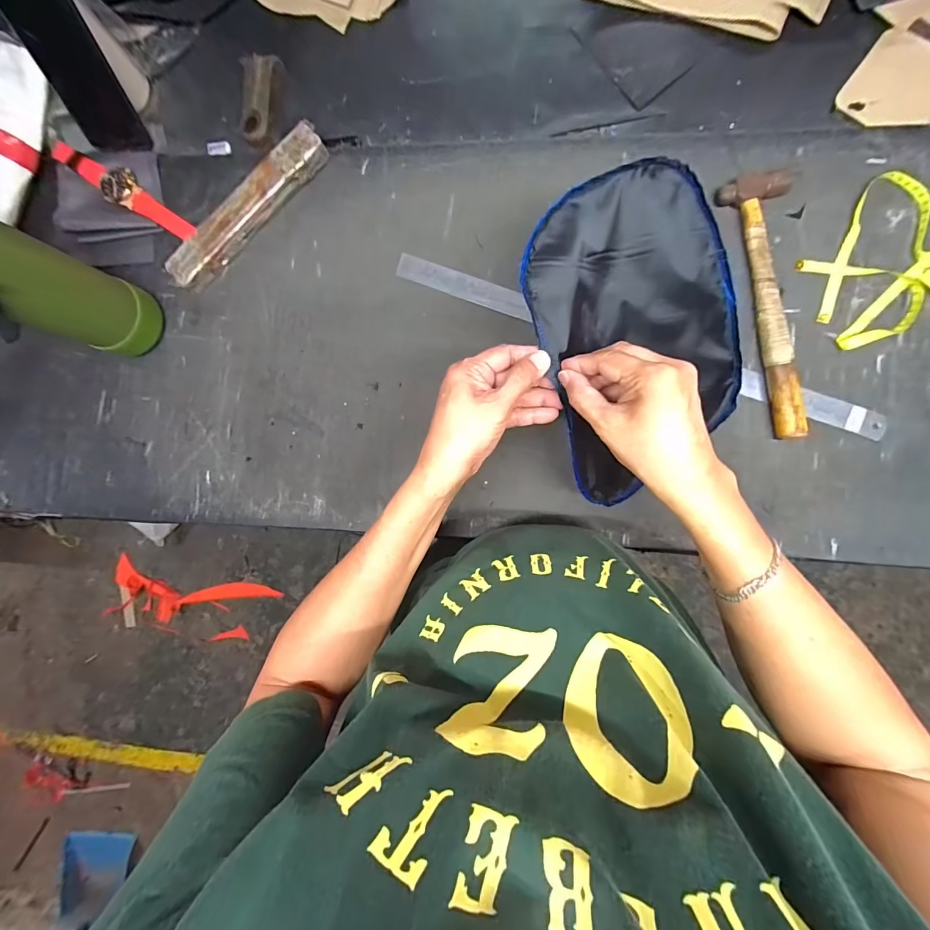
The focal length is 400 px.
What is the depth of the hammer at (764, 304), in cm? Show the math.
Edge pixels: (759, 171), (778, 439)
Physical size parallel to the image plane ≈ 30.9 cm
Size in pixels = √((778 − 759)² + (439 − 171)²) = 269 px
Depth = focal length × physical size / size in pixels = 400 × 30.9 / 269 = 45.9 cm
